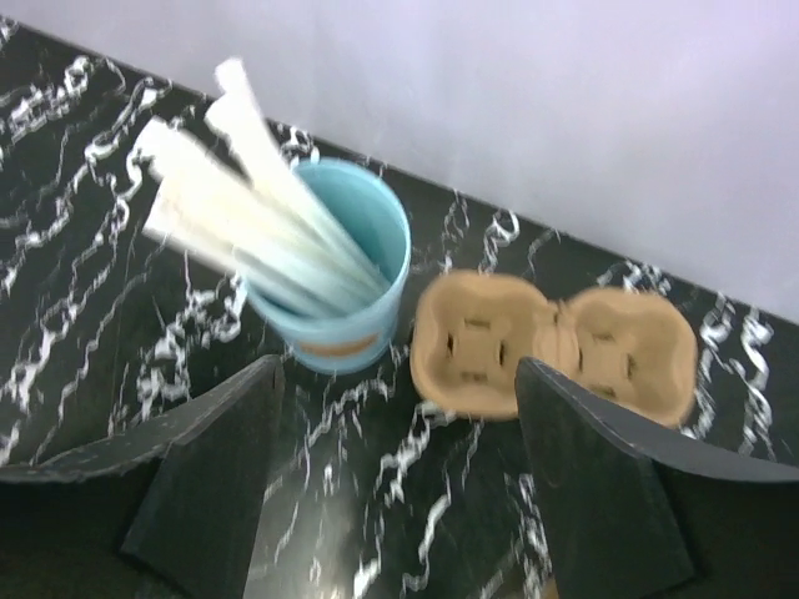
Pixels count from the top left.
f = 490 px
**Question:** In this frame rotated by 180 degrees, is the light-blue cup to the right or left of the brown pulp cup carrier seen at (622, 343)?
**Answer:** right

**Question:** If this photo were mirrored horizontally, on which side of the brown pulp cup carrier would the gripper appear, left or right?
**Answer:** right

